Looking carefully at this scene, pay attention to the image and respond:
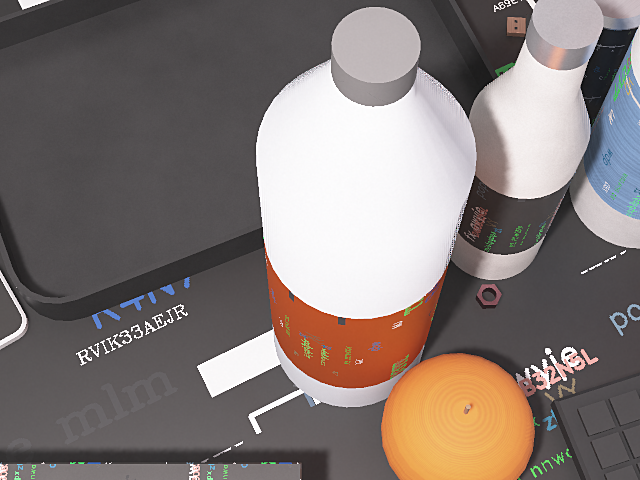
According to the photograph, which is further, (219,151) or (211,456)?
(219,151)

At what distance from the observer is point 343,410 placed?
2.165ft

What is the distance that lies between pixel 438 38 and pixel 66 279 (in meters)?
0.28

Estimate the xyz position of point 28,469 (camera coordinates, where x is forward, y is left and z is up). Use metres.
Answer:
(0.571, 0.143, -0.113)

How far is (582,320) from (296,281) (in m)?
0.24

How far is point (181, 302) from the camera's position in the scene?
2.246ft

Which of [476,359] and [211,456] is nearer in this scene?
[476,359]

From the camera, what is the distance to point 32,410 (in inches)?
25.94

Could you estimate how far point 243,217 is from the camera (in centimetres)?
70.3

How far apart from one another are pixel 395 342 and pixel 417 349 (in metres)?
0.05

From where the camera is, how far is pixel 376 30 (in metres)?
0.39

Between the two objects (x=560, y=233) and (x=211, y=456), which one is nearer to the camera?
(x=211, y=456)

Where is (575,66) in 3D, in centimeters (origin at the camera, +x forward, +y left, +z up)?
(49.8, -11.0, 7.4)

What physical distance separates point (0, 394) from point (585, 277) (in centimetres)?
34.8

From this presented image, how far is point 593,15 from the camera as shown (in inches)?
19.31

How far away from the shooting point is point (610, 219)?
26.68 inches

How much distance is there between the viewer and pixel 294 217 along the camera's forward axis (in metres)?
0.45
